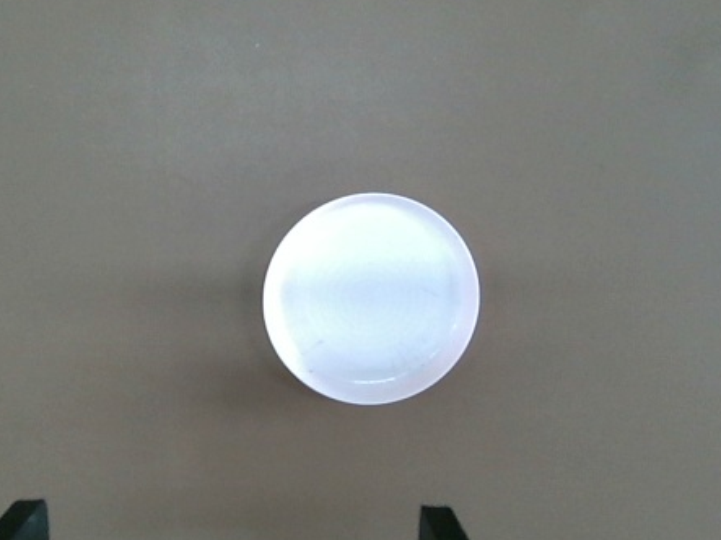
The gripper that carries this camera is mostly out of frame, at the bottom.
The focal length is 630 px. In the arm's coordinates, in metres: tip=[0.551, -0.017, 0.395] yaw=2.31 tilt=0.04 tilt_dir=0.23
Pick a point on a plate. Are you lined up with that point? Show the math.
Plate: at (371, 280)
Where the gripper would land: (272, 291)
Offset right in the image ≈ 0.087 m
Offset up in the image ≈ 0.007 m
Image right, in the arm's axes = (cos(yaw), sin(yaw)) = (cos(2.31), sin(2.31)) = (-0.674, 0.739)
Image up, in the arm's axes = (-sin(yaw), cos(yaw)) = (-0.739, -0.674)
Move = offset right × image right + offset up × image up = 0.087 × (-0.674, 0.739) + 0.007 × (-0.739, -0.674) = (-0.064, 0.060) m
Goal = tip + move = (0.551, -0.017) + (-0.064, 0.060) = (0.487, 0.043) m
Distance to move = √((-0.064)² + 0.060²) = 0.088 m
Lined up (within 0.02 m)? 0.088 ≥ 0.02, so no
